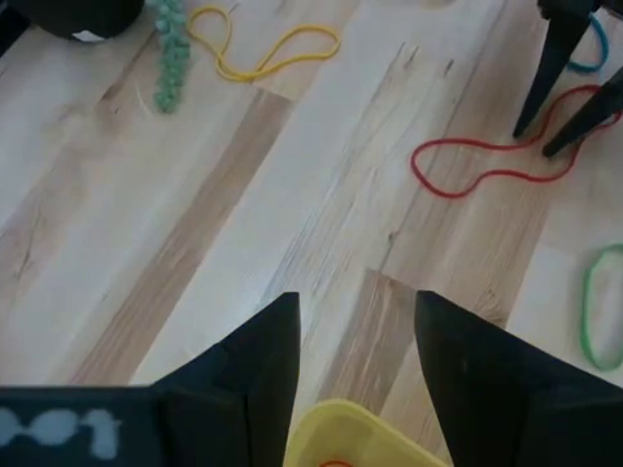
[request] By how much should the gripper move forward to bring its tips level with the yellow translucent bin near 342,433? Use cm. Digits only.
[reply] 7.6
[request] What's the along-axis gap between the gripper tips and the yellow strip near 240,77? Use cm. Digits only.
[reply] 22.2
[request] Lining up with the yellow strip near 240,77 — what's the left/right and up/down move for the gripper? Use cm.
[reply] left 7.0, up 6.1
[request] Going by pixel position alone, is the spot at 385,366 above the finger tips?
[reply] no
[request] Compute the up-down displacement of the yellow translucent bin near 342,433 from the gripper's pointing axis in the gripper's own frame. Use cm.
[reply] down 11.8
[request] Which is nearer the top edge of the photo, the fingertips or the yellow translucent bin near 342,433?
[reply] the fingertips
